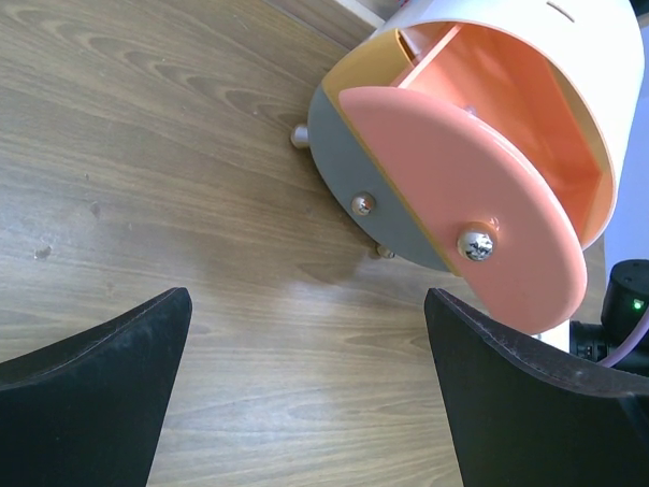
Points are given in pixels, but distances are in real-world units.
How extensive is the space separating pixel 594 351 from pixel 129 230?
439 millimetres

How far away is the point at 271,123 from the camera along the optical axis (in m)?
0.411

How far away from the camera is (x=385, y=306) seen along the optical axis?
0.476m

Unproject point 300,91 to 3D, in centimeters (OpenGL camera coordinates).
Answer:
(-2.5, 15.8, -43.7)

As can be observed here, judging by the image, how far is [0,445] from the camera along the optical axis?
0.063m

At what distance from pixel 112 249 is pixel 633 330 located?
0.448 m

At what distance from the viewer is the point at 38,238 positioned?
0.941 feet

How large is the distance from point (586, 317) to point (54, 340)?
33.18 inches

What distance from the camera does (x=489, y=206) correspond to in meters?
0.229

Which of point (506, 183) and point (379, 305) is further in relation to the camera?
point (379, 305)

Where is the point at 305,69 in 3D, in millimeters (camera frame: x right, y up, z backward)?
(-20, 185, -445)

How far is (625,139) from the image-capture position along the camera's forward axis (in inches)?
11.71

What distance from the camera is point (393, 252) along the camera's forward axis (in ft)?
1.420

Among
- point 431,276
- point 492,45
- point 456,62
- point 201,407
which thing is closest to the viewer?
point 456,62

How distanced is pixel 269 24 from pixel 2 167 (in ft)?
0.901

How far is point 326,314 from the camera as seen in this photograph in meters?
0.426

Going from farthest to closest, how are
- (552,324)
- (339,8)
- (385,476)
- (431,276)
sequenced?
(431,276)
(385,476)
(339,8)
(552,324)

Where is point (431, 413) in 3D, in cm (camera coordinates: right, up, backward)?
(12.8, -20.4, -50.3)

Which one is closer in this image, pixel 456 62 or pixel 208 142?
pixel 456 62

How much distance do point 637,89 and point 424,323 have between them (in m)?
0.312

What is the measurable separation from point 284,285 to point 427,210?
7.28 inches

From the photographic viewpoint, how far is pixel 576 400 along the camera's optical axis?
0.061 m

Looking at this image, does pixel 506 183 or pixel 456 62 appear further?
pixel 456 62
